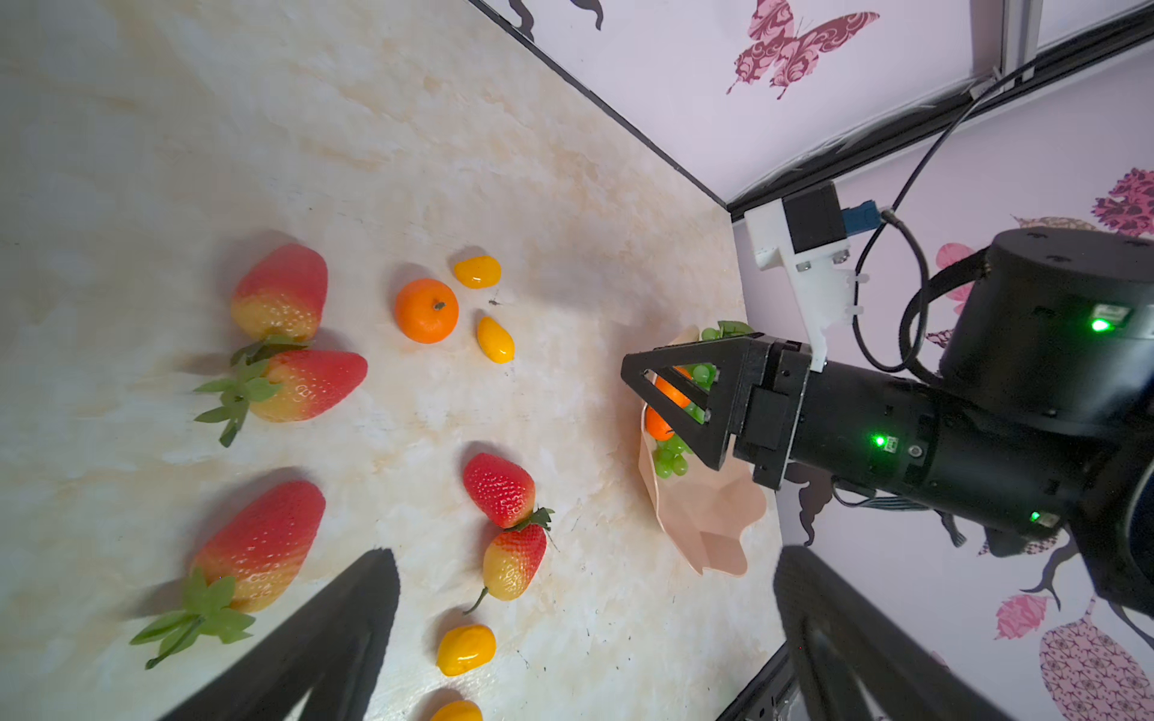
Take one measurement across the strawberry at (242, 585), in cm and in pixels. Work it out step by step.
Actual size ≈ 3.7 cm
Endpoints: (199, 552), (267, 605)
Apparent size = √((267 − 199)² + (605 − 552)²) = 86 px
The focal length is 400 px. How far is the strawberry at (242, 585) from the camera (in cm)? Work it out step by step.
Distance from the camera = focal length × actual size ÷ apparent size = 400 × 3.7 ÷ 86 = 17.2 cm
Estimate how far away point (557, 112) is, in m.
0.467
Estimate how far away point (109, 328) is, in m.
0.184
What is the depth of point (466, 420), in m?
0.306
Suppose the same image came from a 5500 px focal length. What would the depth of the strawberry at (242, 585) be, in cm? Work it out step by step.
Distance from the camera = focal length × actual size ÷ apparent size = 5500 × 3.7 ÷ 86 = 236.6 cm
